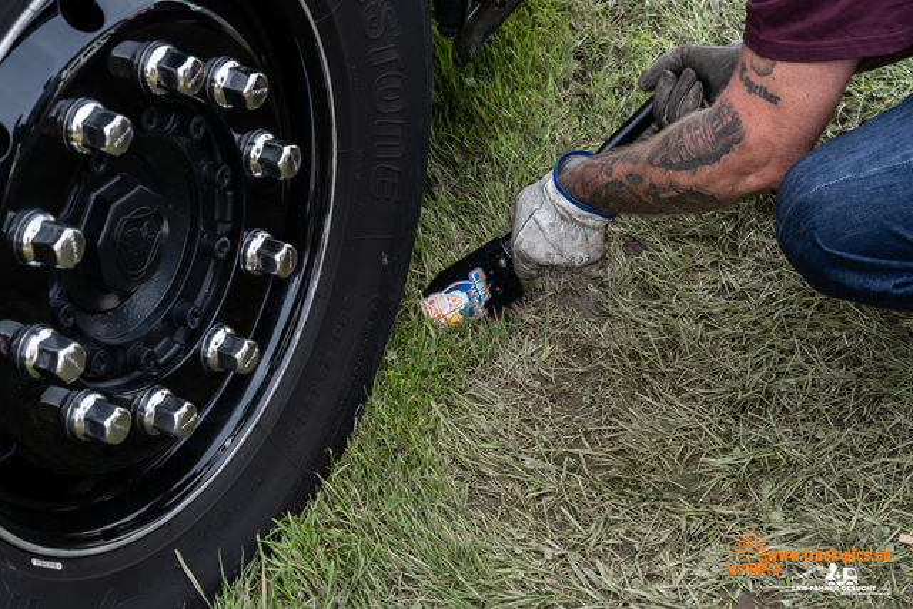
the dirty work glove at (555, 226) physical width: 105 mm.
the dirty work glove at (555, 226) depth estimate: 1084 mm.
